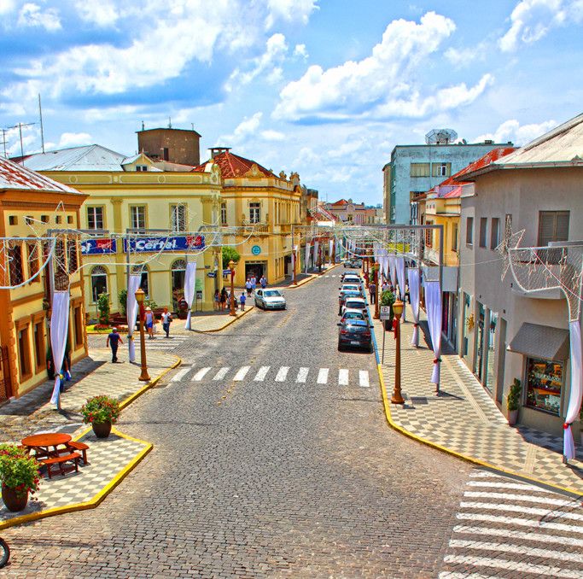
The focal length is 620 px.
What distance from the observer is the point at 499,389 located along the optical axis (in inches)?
822

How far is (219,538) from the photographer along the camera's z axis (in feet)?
38.6

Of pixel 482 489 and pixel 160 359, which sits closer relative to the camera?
pixel 482 489

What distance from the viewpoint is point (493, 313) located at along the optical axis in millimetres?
21812

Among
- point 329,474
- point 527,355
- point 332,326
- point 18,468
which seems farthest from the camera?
point 332,326

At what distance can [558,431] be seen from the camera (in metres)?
17.9

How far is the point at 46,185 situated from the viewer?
1018 inches

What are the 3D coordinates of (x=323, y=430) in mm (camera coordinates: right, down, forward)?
(953, 4263, 18609)

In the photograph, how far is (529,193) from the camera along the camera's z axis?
718 inches

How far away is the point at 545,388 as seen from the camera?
18297 millimetres

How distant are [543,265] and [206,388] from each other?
43.0 feet

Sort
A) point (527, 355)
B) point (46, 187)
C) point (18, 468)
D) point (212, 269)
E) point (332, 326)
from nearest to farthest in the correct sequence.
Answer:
point (18, 468) → point (527, 355) → point (46, 187) → point (332, 326) → point (212, 269)

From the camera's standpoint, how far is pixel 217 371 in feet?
87.9

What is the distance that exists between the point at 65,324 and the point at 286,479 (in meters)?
10.6

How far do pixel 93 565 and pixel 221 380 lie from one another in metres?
14.4

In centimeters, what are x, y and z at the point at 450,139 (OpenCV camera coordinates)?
(1909, -1801, 7412)

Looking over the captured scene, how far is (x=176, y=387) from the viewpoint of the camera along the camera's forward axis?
24281 millimetres

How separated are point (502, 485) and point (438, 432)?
391 cm

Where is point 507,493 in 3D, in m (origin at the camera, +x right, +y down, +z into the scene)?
(4.92, 4.63, 14.04)

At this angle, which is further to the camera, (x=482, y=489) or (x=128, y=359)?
(x=128, y=359)

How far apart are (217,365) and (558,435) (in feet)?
48.9

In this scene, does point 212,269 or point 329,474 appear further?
point 212,269

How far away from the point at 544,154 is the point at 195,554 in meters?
14.9
